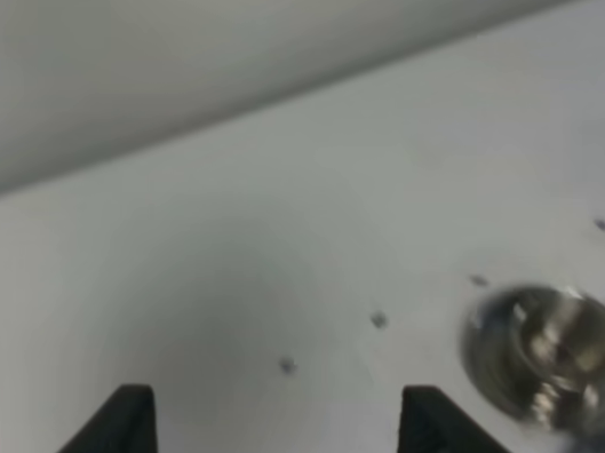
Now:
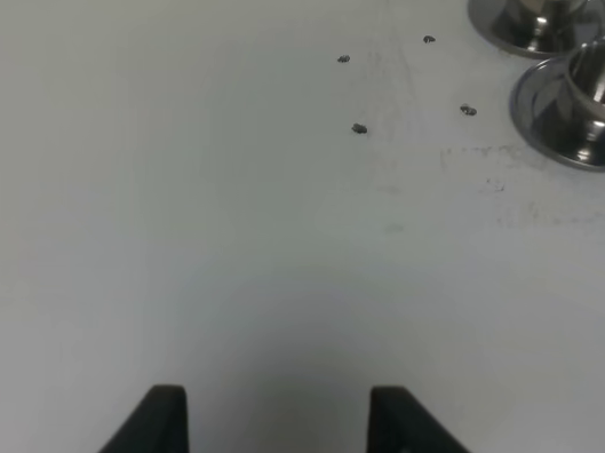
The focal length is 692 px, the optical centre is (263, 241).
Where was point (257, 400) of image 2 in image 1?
out of view
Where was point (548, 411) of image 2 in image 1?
out of view
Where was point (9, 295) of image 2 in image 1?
out of view
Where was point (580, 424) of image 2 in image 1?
out of view
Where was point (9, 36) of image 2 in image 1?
out of view
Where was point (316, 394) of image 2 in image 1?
out of view
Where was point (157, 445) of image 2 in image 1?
on the gripper
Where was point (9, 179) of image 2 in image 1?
out of view
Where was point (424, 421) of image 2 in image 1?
on the gripper
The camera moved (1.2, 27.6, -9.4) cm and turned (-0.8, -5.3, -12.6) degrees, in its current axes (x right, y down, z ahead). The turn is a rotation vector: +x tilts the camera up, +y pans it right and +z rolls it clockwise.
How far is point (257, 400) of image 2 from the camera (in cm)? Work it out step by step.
In image 1: out of view, so can't triangulate
Depth by eye ≈ 36.7 cm
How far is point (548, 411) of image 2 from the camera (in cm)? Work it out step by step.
In image 1: out of view, so can't triangulate
Depth by eye ≈ 36.4 cm
